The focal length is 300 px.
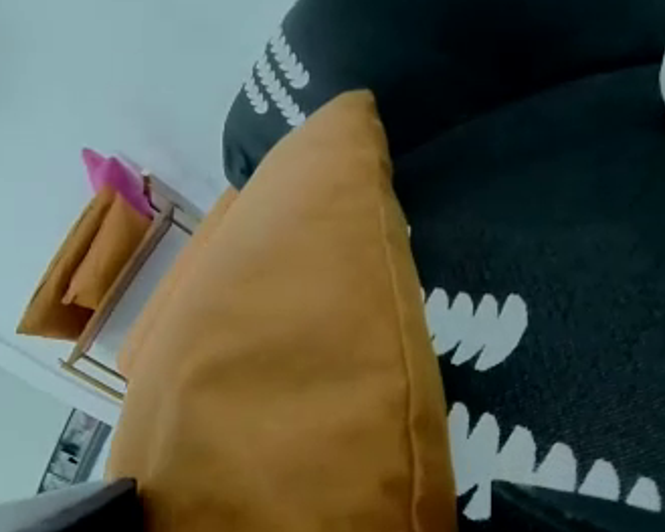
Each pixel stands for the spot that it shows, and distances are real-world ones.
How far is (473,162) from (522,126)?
59 millimetres

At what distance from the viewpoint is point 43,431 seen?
0.939 metres

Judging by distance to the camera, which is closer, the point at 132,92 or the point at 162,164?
the point at 132,92

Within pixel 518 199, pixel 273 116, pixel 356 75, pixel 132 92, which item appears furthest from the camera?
pixel 132 92

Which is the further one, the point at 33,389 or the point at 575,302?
the point at 33,389

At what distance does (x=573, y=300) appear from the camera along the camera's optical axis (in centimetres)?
13.0

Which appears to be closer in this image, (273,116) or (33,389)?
(273,116)

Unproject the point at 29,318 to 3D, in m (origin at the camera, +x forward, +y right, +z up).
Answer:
(0.657, -0.898, -0.104)

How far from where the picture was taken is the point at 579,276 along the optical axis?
0.135 m

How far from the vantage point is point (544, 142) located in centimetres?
22.8

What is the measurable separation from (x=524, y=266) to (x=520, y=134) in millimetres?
163

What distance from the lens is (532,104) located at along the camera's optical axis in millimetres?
279

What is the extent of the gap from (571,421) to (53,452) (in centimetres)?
185.8

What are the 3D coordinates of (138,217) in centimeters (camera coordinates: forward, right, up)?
(87.6, -60.4, 17.7)

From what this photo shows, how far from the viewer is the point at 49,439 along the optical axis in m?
0.948

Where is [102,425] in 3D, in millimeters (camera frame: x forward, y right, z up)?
(1172, -1198, -772)

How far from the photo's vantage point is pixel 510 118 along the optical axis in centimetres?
29.1

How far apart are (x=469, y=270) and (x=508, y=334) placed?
0.062 m

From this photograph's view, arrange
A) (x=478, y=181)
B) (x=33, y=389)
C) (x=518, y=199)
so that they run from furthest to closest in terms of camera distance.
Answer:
(x=33, y=389), (x=478, y=181), (x=518, y=199)

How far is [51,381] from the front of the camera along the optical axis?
2.869ft

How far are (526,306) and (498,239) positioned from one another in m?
0.063

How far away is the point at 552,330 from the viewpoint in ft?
0.418

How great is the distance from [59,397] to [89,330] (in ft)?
1.568
